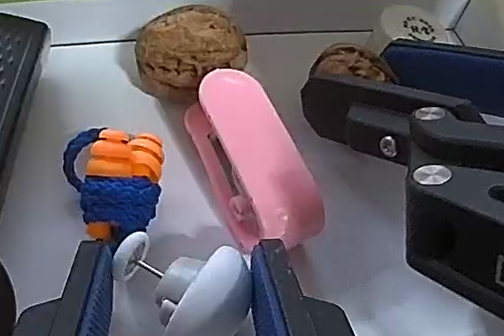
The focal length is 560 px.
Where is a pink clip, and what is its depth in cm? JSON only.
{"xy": [262, 187], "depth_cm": 12.7}
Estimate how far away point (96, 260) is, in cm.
10.7
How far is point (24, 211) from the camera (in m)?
0.138
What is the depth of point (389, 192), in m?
0.155
